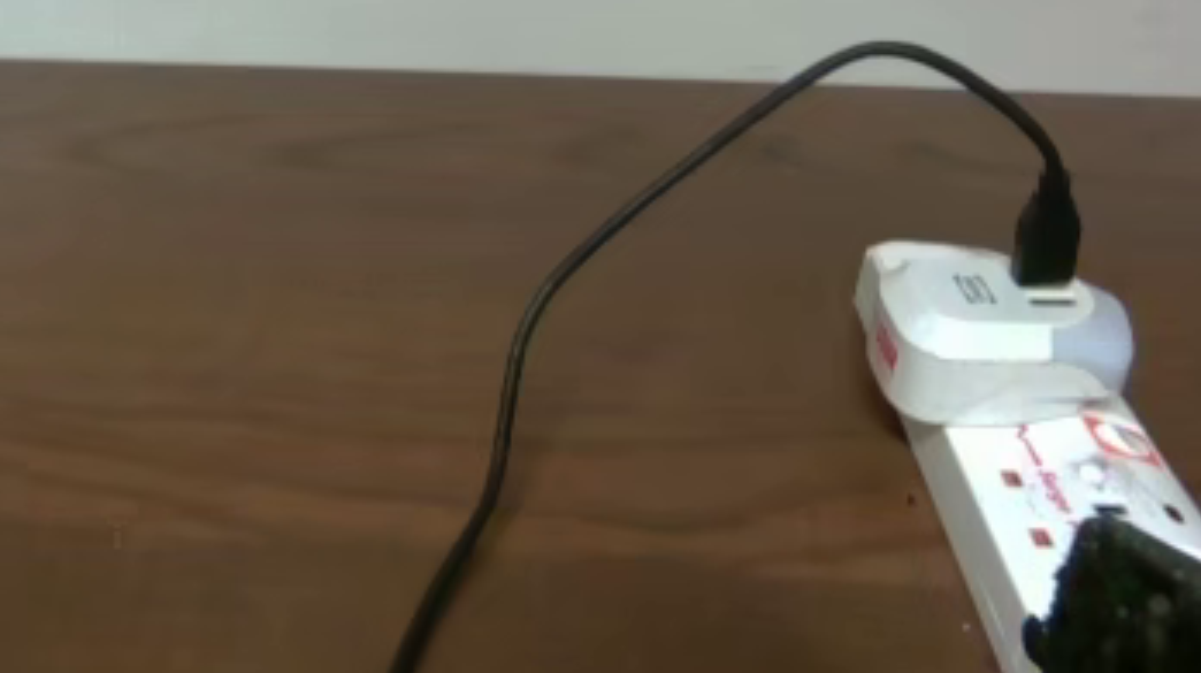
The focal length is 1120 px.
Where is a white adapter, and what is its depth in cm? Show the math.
Location: (1002, 353)
Edges: (942, 526), (1149, 438)
Span in pixels = sqrt((1149 - 942)**2 + (526 - 438)**2) = 225 px
True span ~ 6.8 cm
Distance from the camera = focal length * true span / span in pixels = 1120 * 6.8 / 225 = 33.8 cm
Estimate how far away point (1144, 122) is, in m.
0.545
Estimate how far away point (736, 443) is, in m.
0.356
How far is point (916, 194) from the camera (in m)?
0.486
